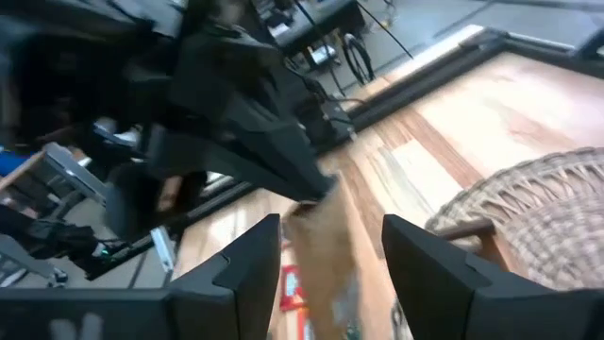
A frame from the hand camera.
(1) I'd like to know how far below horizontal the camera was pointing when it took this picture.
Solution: approx. 32 deg
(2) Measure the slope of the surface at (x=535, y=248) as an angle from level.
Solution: approx. 3 deg
